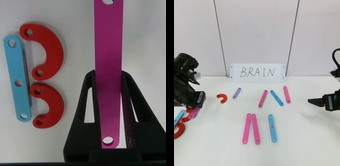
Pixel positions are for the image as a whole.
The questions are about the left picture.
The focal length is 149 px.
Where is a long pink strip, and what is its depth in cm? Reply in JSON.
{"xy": [108, 46], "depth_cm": 11.3}
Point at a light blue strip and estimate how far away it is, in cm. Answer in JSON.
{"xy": [17, 78], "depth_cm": 19.1}
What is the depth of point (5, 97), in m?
0.21
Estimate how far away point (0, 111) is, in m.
0.22
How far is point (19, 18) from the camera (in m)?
0.18
